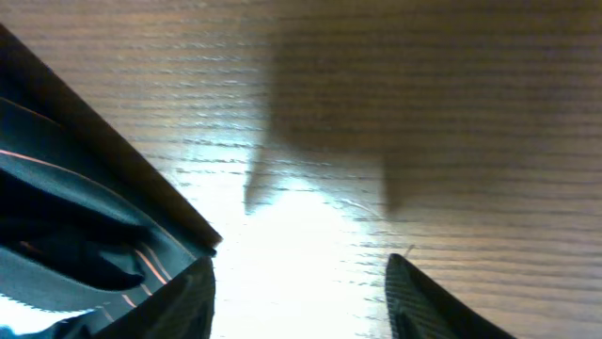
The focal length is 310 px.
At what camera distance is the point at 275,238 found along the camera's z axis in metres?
0.117

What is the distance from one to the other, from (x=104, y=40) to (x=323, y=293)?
0.121 m

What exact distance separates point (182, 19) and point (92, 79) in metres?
0.039

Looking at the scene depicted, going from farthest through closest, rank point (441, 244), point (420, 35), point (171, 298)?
point (441, 244), point (420, 35), point (171, 298)

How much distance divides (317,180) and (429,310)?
0.180 ft

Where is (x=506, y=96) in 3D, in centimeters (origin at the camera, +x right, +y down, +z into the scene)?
(6.5, -2.2, 9.5)

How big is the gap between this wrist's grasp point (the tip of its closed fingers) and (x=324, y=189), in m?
0.032

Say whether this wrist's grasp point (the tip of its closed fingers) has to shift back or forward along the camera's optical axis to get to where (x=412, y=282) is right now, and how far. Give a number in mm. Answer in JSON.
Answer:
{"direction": "back", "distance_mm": 18}

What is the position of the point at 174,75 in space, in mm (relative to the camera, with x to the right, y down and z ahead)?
(-41, -31, 101)

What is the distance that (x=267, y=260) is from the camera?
0.121 m

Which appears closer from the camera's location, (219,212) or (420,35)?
(420,35)

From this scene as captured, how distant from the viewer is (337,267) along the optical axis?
0.119 m

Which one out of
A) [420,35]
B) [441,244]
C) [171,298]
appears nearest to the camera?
[171,298]

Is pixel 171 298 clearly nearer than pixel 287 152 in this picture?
Yes

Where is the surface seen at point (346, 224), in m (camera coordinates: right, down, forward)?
(0.018, 0.021, 0.113)

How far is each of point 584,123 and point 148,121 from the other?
0.144m

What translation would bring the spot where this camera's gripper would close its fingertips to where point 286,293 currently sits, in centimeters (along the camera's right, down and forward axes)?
(-0.5, 1.6, 3.0)

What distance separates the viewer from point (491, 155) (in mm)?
101

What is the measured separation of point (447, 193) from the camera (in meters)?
0.106

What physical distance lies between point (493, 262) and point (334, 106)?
3.28 inches

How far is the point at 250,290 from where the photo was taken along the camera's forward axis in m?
0.126

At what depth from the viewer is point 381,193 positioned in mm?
108

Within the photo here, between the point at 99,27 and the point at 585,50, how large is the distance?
15.0 cm

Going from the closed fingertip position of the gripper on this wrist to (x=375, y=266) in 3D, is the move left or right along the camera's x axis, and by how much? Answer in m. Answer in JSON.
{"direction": "right", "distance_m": 0.030}

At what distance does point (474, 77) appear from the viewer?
94 millimetres

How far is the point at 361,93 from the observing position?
0.098 m
